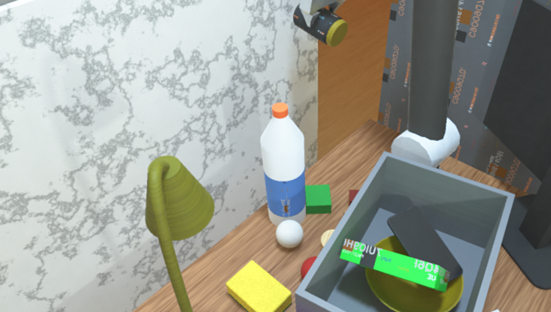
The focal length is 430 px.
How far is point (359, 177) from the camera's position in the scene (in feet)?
3.622

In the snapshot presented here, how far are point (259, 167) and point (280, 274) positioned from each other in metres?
0.489

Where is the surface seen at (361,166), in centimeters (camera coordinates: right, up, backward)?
(22.6, -2.8, -113.1)

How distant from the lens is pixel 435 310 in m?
0.811

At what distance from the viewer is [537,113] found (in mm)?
851

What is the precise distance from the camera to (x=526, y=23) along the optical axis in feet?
2.712

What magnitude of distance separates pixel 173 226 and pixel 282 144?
337mm

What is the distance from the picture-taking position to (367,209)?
0.914 m

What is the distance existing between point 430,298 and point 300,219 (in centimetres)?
31.8

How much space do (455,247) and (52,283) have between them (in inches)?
34.67

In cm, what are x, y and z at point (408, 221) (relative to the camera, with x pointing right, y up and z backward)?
(27.3, -13.4, -88.4)

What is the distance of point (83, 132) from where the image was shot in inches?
33.73

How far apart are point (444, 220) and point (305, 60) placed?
1.996ft

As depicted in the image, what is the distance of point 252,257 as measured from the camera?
948 millimetres

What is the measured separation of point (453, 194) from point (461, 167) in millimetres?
261

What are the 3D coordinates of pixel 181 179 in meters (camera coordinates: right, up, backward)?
(-0.114, -0.029, -0.534)

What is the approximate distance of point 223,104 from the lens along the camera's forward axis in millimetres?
1106

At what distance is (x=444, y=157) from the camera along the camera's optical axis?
0.947 m
